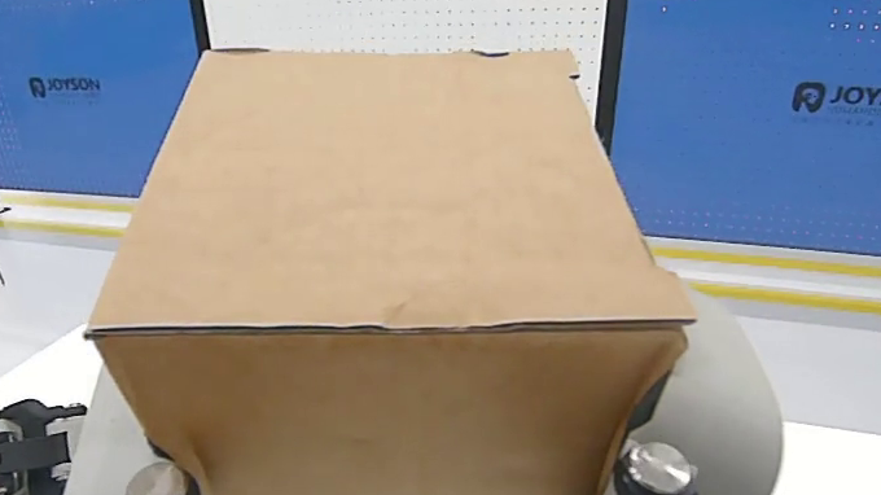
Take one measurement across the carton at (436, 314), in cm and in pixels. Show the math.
True size ~ 7.9 cm
Endpoints: (91, 314), (696, 314)
Size in pixels = 696 - 91 = 605 px
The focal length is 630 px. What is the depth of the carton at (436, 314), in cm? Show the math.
Distance = focal length * true size / size in pixels = 630 * 7.9 / 605 = 8.2 cm
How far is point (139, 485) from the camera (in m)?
0.09
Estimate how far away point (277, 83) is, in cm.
12.1
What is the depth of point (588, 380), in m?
0.09
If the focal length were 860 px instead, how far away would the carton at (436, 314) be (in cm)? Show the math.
Distance = focal length * true size / size in pixels = 860 * 7.9 / 605 = 11.2 cm
